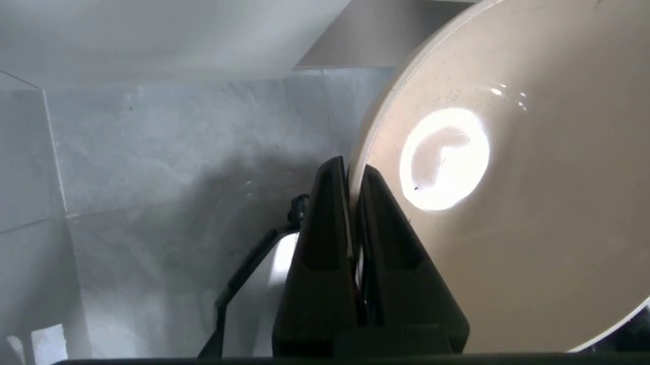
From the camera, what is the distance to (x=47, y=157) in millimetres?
573

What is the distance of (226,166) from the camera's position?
0.707m

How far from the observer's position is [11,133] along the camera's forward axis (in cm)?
48.0

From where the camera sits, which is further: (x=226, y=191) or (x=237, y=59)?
(x=226, y=191)

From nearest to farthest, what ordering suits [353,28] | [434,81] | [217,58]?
[434,81]
[217,58]
[353,28]

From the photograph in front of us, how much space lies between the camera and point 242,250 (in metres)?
0.739

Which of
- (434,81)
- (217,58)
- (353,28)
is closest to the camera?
(434,81)

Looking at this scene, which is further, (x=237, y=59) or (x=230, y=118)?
(x=230, y=118)

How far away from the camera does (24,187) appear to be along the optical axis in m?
0.495

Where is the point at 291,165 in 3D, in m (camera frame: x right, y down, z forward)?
(-0.073, -0.046, 0.758)

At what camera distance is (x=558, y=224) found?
0.528 ft

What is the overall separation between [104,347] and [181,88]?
0.548 metres

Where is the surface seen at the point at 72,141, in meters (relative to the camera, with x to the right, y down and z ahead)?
(-0.463, -0.081, 0.603)

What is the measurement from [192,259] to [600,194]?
27.76 inches

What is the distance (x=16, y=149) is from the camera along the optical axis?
0.487 m

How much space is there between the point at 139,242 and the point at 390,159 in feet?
2.176

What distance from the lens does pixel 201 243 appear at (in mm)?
706

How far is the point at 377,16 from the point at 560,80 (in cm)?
60.3

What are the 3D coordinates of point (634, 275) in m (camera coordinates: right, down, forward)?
(0.134, 0.039, 0.141)

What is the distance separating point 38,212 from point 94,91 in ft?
0.776

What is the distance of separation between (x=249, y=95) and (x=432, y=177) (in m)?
0.616

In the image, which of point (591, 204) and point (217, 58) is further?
point (217, 58)

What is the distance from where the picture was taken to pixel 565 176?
158 mm
